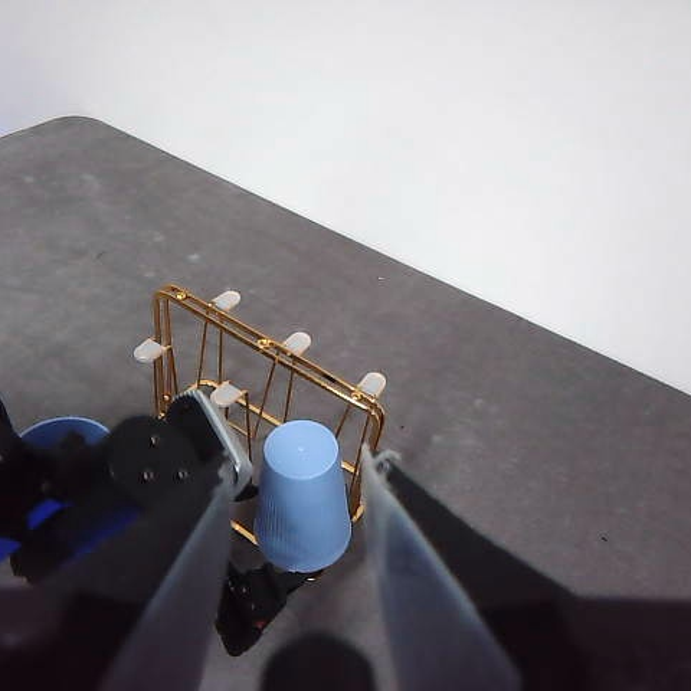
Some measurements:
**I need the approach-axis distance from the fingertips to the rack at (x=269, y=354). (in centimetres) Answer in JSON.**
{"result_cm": 39.2}

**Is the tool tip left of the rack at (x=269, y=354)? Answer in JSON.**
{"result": false}

